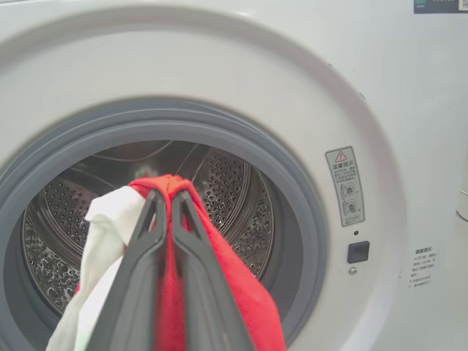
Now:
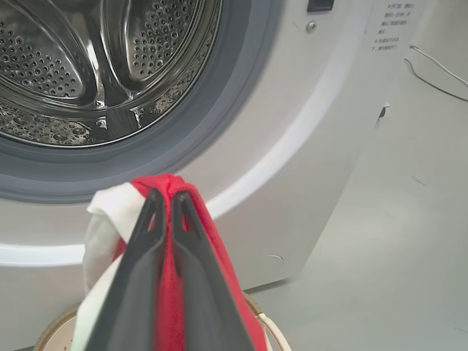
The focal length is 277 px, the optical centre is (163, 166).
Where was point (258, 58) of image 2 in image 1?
[311, 294]
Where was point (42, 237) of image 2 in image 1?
out of view
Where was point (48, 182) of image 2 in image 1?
out of view
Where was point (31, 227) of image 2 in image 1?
out of view
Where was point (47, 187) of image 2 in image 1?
out of view
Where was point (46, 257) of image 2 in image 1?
out of view
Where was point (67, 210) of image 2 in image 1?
out of view
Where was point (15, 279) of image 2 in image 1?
out of view
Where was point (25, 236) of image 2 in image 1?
out of view
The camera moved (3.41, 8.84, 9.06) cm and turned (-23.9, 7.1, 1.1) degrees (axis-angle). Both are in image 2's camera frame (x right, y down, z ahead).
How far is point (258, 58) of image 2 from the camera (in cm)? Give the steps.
Match in image 1: (311, 294)
Lens distortion: small
Without the rotation = (311, 294) rotated by (23.9, -7.1, -1.1) degrees = (260, 165)
Disparity in y = 165 - 58 = 107 px
Pixels from centre = 165 - 166 = -1 px
Depth = (focal length · move down - pixels from centre · move ahead) / disparity = (277 · 8.84 - (-1) · 9.06) / 107 = (2448.68 - (-9.06)) / 107 = 2457.74 / 107 = 23.0 cm
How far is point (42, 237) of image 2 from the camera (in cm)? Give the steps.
Match in image 1: out of view, so can't triangulate
Depth by eye ≈ 29.1 cm
